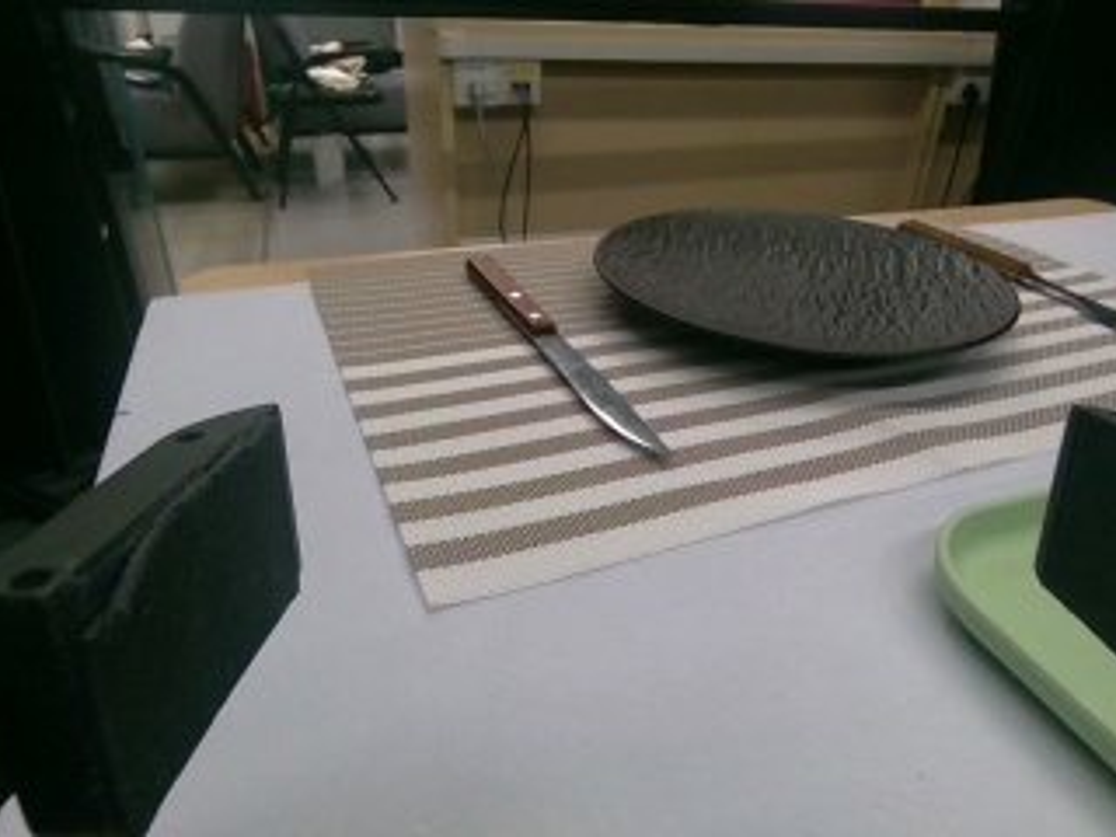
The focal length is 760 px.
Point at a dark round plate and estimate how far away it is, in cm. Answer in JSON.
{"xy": [803, 284], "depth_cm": 40.7}
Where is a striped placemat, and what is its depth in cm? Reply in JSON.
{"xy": [755, 434], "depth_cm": 28.7}
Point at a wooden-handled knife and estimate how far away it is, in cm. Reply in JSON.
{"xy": [570, 350], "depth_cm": 32.9}
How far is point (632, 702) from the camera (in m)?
0.180
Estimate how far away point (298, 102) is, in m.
3.088
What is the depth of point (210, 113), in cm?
289.9
